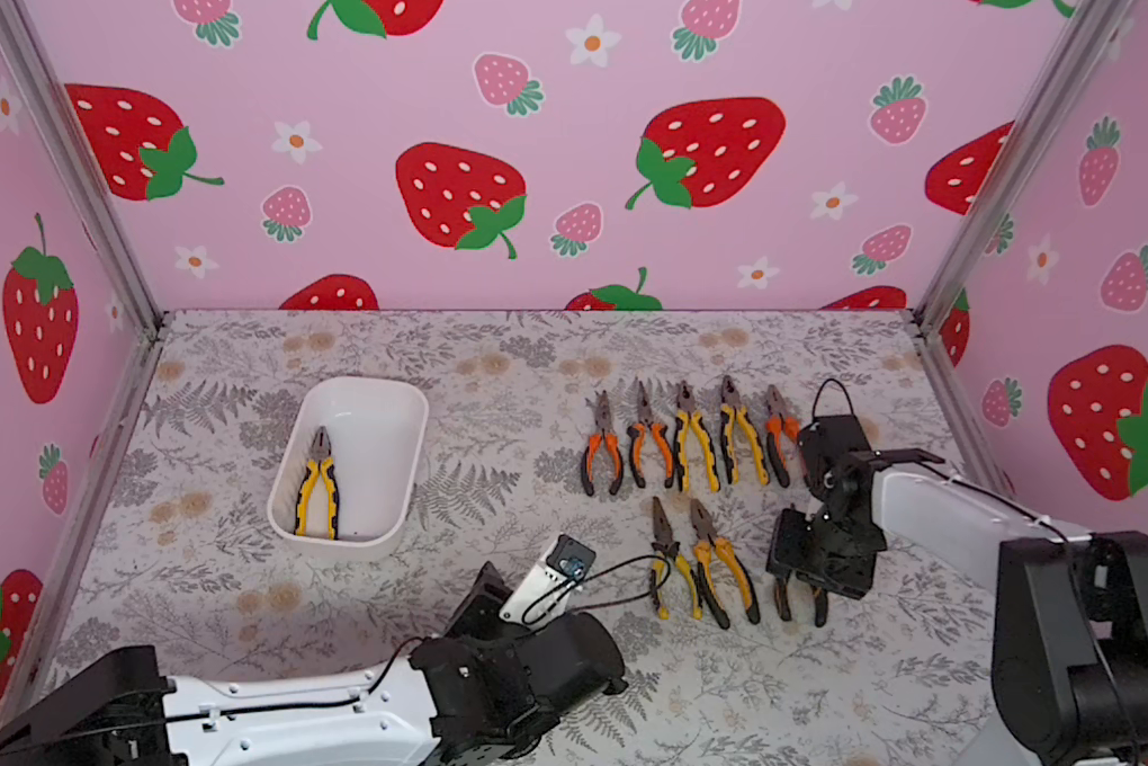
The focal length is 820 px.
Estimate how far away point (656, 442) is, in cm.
108.0
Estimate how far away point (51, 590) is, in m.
1.000
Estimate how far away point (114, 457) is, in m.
1.118
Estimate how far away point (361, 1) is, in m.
0.919
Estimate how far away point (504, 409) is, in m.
1.130
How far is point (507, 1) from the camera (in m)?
0.927
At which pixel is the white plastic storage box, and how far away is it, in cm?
(376, 427), 109.1 cm
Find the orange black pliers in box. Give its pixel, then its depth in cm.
(635, 434), 108.8 cm
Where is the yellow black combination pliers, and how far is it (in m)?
(321, 464), 1.048 m
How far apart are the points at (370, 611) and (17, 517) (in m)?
0.451
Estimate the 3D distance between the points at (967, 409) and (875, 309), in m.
0.198
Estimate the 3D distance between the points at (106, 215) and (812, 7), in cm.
91.7
